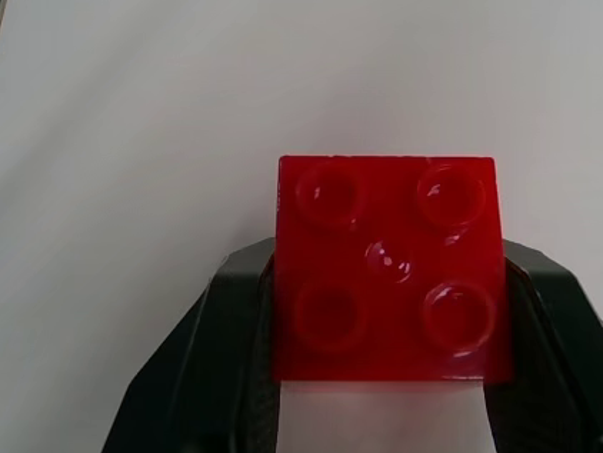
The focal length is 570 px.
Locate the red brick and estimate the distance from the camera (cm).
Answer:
(387, 265), 7.6 cm

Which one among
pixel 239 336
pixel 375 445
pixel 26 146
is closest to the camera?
pixel 239 336

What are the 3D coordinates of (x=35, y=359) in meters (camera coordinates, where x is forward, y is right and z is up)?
(0.103, -0.047, -0.023)

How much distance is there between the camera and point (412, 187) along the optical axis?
0.260ft

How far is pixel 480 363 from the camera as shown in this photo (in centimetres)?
7.3

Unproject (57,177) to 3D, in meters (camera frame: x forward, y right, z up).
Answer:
(0.118, -0.049, 0.010)

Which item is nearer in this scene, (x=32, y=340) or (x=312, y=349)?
(x=312, y=349)

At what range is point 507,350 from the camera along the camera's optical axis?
0.07 metres

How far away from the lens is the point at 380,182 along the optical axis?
80 mm

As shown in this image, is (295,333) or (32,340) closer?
(295,333)

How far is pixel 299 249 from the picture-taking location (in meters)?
0.08

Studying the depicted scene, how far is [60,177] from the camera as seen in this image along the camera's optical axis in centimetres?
11.8

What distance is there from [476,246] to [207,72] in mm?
77

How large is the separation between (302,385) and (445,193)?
0.122 ft

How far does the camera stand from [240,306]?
2.79 inches

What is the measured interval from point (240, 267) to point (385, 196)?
23 millimetres

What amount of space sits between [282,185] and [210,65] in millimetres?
58

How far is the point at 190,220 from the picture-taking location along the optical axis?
0.11m
